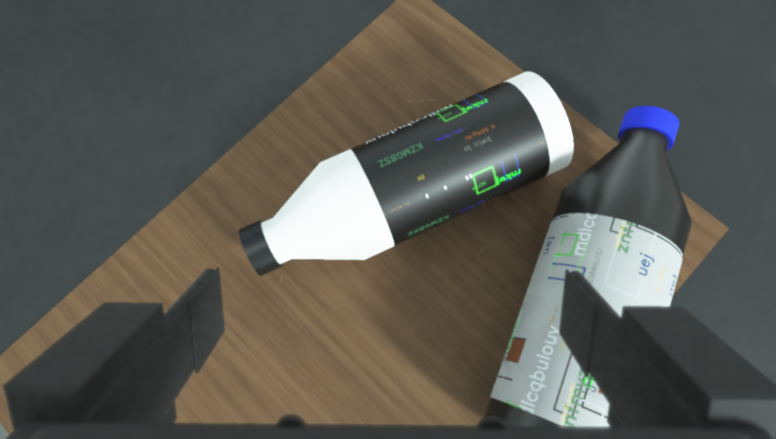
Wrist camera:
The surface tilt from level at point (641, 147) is 33 degrees.
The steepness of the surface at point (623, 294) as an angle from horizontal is 5 degrees.
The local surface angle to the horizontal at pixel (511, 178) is 65 degrees.
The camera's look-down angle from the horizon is 73 degrees.
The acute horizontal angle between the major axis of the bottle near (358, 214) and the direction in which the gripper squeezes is 25 degrees.
